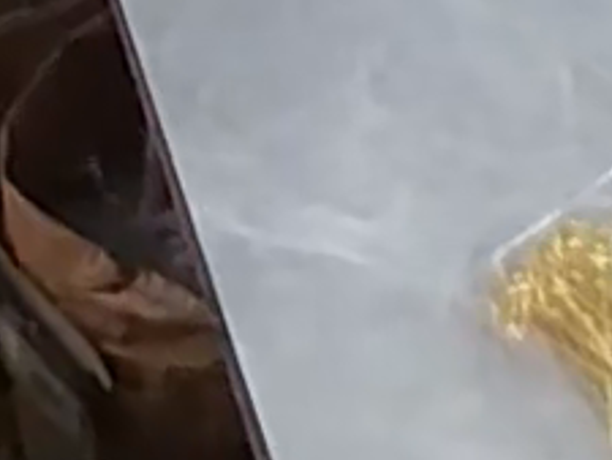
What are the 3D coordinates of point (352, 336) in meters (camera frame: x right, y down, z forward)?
(0.011, 0.026, 0.391)

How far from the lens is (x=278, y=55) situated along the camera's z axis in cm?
43.8

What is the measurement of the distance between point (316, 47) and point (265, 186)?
49 millimetres

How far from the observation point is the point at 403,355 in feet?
1.27

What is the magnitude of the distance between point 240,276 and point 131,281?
0.34 m

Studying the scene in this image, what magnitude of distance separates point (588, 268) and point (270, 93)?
0.10m

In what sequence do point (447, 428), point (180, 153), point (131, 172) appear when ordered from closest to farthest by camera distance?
point (447, 428), point (180, 153), point (131, 172)

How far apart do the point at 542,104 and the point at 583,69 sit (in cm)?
1.6

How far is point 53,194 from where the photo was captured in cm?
78.4

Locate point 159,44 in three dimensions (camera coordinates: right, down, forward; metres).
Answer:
(-0.042, -0.053, 0.446)

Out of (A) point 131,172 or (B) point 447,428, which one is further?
(A) point 131,172

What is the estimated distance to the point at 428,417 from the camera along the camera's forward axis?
37.8cm

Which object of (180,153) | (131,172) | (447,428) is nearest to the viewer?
(447,428)

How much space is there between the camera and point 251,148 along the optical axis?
42.0 cm

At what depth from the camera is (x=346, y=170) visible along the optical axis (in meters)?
0.41

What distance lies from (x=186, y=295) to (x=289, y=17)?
309 millimetres

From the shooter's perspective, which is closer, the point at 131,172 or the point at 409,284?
the point at 409,284

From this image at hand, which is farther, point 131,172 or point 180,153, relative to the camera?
point 131,172

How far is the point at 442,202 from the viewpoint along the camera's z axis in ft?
1.33

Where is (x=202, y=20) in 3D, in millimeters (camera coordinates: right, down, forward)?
(-30, -60, 448)

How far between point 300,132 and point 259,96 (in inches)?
0.70

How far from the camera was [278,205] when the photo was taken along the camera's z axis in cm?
40.8

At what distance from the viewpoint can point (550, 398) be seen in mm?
374
